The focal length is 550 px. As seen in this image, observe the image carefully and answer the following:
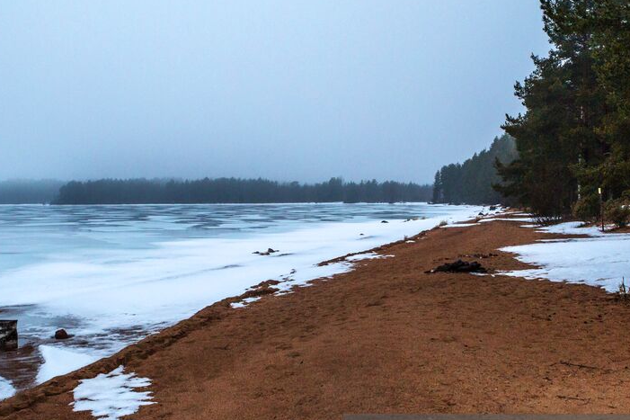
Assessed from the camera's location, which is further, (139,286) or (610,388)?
(139,286)

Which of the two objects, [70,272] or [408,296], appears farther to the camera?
[70,272]

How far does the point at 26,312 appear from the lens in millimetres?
13812

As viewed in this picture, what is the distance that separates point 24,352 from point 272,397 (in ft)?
19.0

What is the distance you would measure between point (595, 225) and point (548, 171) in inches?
315

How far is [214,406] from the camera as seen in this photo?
6148 millimetres

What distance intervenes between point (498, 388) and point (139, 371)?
4.84 m

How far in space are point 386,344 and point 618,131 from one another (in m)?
16.9

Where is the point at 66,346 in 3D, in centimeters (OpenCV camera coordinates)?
(-438, 241, 1007)

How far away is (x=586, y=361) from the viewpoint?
6.45m

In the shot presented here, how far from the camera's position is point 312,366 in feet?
23.4

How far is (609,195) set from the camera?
31665 millimetres

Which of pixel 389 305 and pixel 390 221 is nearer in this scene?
pixel 389 305

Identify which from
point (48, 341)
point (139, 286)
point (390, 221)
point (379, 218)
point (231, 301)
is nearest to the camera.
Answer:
point (48, 341)

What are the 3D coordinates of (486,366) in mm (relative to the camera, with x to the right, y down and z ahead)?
(2077, 1867, 6530)

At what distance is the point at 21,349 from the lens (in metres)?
10.1

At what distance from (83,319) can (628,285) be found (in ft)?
38.6

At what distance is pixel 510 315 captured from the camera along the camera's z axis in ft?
30.4

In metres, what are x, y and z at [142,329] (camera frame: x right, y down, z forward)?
(-3.38, 2.35, 11.16)

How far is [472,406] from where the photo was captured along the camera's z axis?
209 inches

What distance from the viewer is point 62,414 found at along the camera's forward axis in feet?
20.8

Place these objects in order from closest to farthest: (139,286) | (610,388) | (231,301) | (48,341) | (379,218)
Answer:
(610,388) → (48,341) → (231,301) → (139,286) → (379,218)

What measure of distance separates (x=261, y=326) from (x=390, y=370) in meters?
4.00
